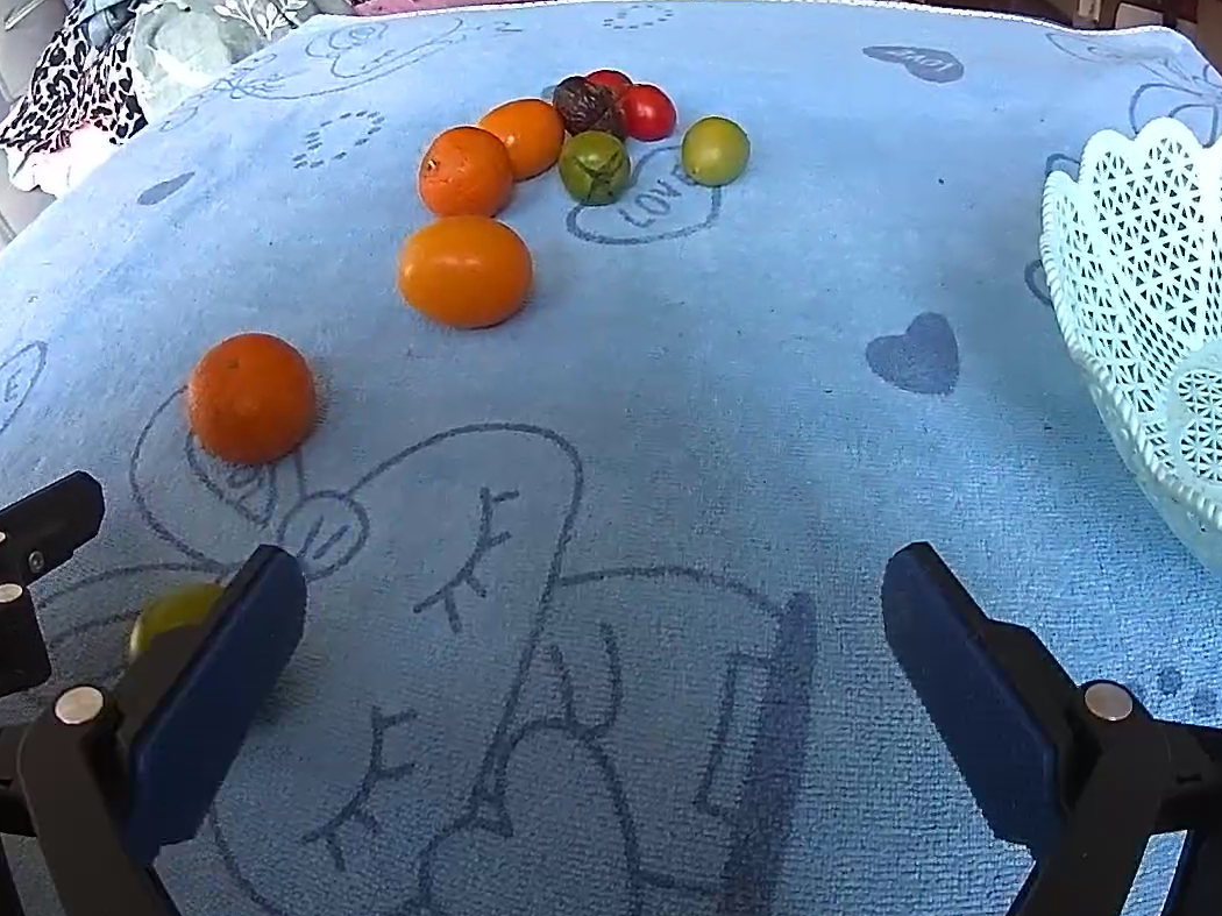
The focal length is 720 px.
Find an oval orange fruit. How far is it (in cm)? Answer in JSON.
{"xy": [468, 264], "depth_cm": 21.8}
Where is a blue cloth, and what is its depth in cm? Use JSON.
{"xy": [591, 794], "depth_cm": 12.3}
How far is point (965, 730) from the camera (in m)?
0.075
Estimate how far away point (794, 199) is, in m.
0.274
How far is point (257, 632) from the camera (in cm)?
8.9
